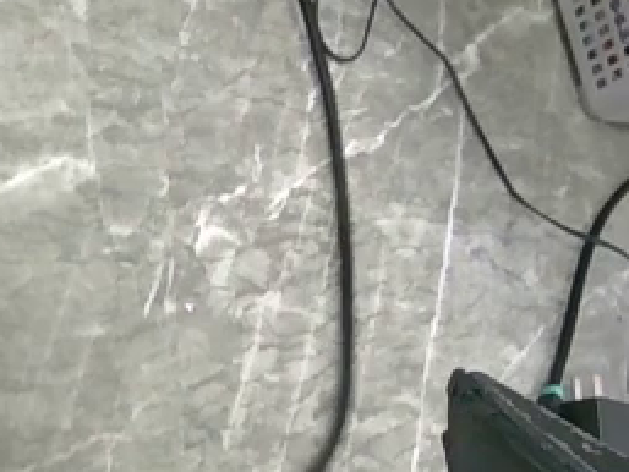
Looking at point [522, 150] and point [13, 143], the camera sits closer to point [13, 143].
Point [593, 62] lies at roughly 65 centimeters from the camera.
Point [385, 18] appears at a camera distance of 55 centimeters.
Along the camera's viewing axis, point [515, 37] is 64 centimeters out.
